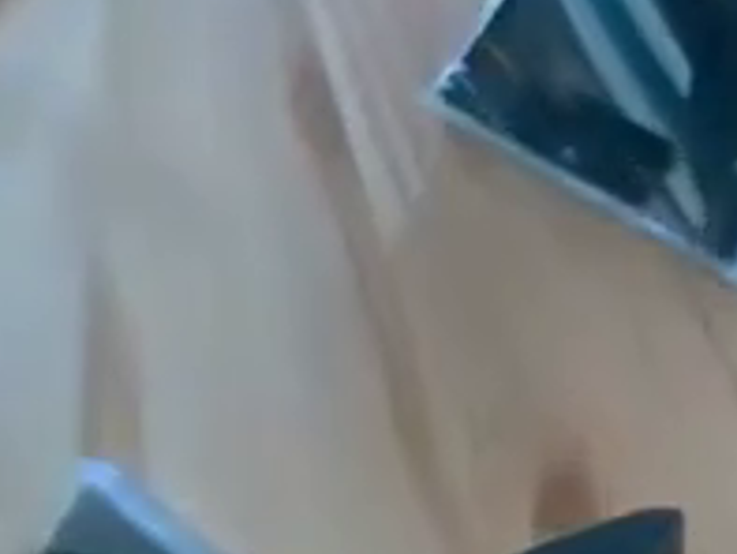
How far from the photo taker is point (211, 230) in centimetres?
40.4

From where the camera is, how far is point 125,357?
0.41m

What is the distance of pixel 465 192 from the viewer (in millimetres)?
326

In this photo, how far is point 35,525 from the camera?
398 millimetres

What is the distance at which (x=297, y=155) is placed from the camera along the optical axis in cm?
38.9

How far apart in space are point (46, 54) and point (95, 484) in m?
0.23

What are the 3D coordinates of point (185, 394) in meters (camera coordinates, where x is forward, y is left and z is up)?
(0.375, 0.050, -0.034)

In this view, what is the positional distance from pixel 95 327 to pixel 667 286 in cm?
22.1

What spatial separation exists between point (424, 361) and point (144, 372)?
0.12 m

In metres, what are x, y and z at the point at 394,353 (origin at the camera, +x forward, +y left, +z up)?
(0.318, -0.008, -0.020)

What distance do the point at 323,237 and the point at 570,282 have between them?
0.10m

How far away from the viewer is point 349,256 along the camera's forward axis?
1.147 ft

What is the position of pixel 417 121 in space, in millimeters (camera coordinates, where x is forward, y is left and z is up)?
(354, -15, 43)

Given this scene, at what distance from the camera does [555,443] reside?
0.27 m

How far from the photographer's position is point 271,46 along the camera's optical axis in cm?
42.8

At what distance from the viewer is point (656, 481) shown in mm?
242

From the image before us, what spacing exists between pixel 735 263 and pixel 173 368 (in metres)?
0.19

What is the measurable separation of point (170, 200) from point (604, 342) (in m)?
0.20
